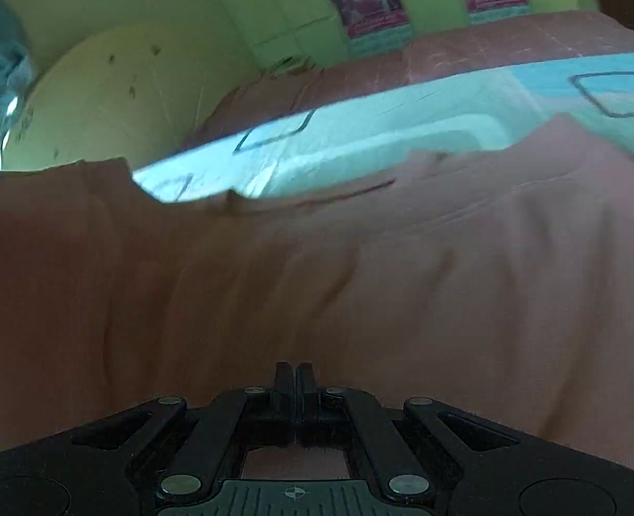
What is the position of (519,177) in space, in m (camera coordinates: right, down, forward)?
(0.136, -0.055, 0.230)

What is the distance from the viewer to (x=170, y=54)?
149.2 centimetres

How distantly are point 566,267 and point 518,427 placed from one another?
0.292 feet

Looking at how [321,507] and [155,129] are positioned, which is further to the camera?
[155,129]

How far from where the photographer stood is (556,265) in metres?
0.173

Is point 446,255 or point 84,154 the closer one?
point 446,255

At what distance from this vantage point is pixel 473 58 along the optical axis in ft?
3.572

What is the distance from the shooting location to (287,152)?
41.6 cm

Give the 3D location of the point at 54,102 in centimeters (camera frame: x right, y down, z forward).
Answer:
(-81.8, -51.0, 95.2)

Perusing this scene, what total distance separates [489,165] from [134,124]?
4.482 ft

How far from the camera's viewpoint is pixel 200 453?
0.207 ft

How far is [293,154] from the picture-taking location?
40.6cm

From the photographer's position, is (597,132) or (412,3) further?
(412,3)

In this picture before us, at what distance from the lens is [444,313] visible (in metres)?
0.182

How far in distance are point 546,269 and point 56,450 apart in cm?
20.7

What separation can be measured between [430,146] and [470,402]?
0.230m

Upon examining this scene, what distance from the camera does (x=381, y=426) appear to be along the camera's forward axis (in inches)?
3.00

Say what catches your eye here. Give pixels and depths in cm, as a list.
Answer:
- bed sheet [373, 138]: 36.0 cm
